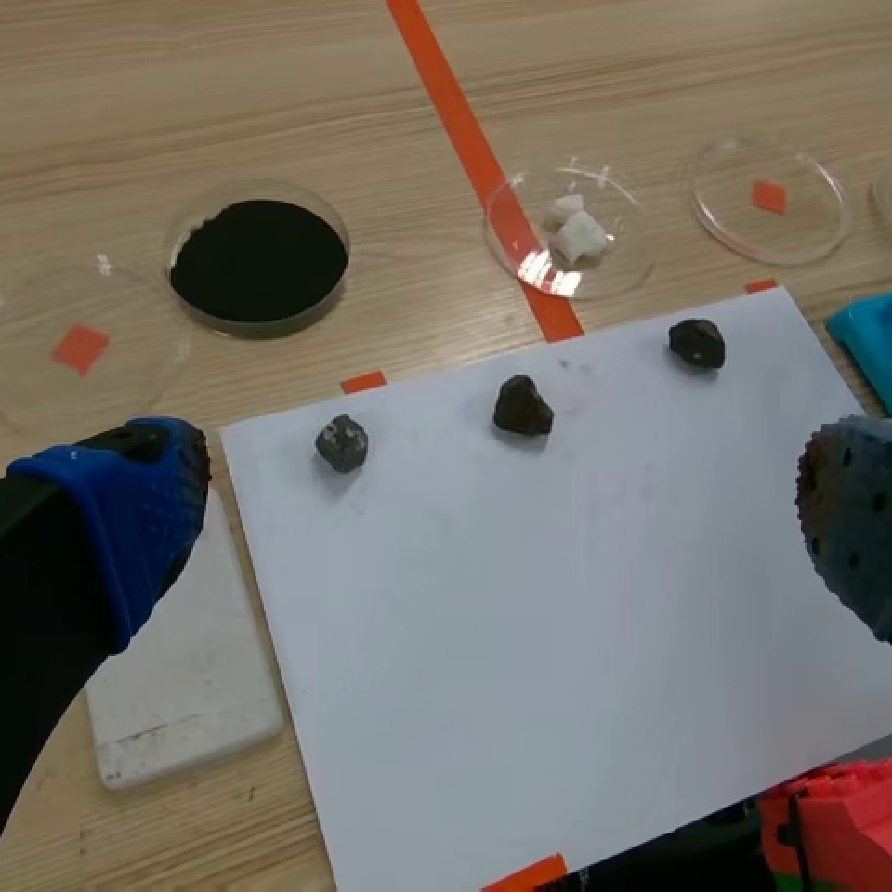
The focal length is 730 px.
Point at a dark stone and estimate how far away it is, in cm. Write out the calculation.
Pixel: (521, 409)
Opposite edges: (524, 376), (524, 433)
Apparent size = 433 - 376 = 57 px
Actual size ≈ 2.5 cm
Depth = focal length · actual size / apparent size = 730 · 2.5 / 57 = 32.0 cm
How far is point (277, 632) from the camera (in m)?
0.282
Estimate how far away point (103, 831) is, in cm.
24.8
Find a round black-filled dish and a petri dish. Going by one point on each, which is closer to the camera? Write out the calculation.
Round black-filled dish: pixel (257, 264), depth ≈ 35.3 cm
Petri dish: pixel (768, 203), depth ≈ 41.4 cm
Depths: 35.3 < 41.4
Closer: round black-filled dish
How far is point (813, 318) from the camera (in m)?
0.380
